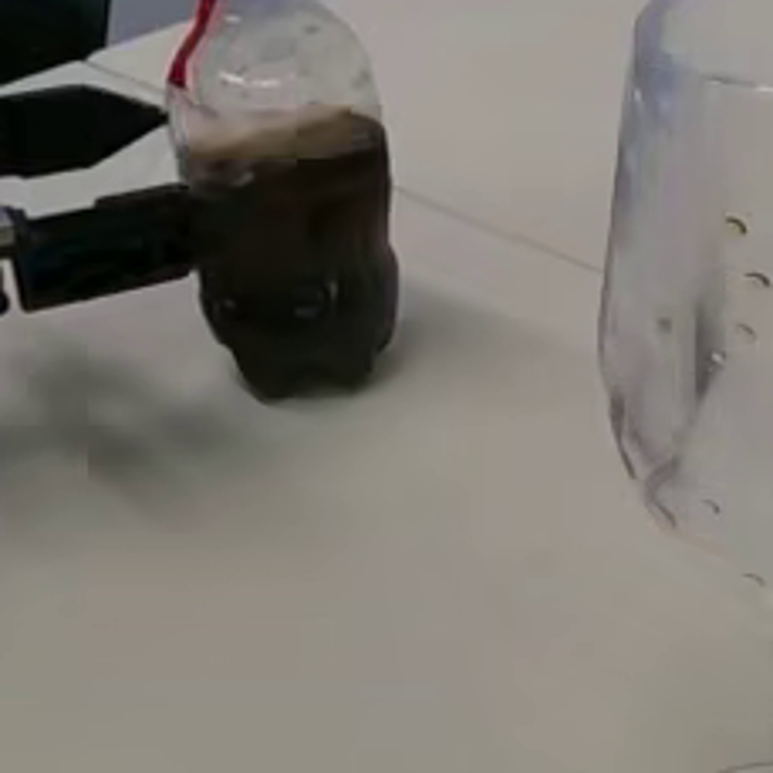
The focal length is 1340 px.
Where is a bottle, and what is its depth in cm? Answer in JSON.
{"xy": [278, 129], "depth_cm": 37.7}
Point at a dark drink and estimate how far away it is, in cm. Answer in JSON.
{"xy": [302, 281], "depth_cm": 39.6}
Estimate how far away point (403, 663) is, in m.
0.315
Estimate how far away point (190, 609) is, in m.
0.342
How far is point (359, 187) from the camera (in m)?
0.393
